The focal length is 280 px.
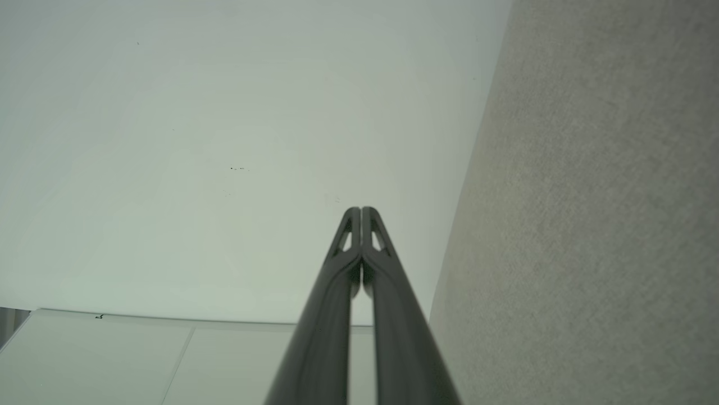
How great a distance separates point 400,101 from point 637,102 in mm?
468

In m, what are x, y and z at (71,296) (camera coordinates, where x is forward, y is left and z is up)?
(0.965, 1.074, -0.365)

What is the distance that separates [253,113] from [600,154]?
23.66 inches

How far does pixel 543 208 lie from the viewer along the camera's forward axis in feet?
0.710

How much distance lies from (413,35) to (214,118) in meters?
0.450

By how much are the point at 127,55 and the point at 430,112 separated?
62.9 centimetres

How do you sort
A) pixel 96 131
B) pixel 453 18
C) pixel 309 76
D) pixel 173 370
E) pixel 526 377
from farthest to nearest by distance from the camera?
pixel 173 370, pixel 96 131, pixel 309 76, pixel 453 18, pixel 526 377

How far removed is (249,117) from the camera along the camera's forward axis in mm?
604

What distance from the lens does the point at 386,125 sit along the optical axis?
610 millimetres

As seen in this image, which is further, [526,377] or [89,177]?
[89,177]

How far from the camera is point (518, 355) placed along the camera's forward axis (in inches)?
9.86

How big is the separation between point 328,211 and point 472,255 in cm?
45.2

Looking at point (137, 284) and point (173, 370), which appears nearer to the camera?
point (173, 370)

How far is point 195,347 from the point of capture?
0.841 meters

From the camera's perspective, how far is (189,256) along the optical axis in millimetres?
844

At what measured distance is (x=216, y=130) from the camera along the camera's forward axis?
61.7 centimetres

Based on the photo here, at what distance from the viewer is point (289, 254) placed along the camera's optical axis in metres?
0.841

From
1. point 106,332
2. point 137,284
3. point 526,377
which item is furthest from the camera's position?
point 137,284

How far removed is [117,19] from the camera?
491mm

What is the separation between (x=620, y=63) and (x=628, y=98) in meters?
0.023

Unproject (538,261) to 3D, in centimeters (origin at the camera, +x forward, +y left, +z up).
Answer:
(22.2, -14.9, -5.1)

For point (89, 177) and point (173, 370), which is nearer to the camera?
point (89, 177)

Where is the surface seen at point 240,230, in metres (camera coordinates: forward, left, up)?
(0.787, 0.339, -0.091)
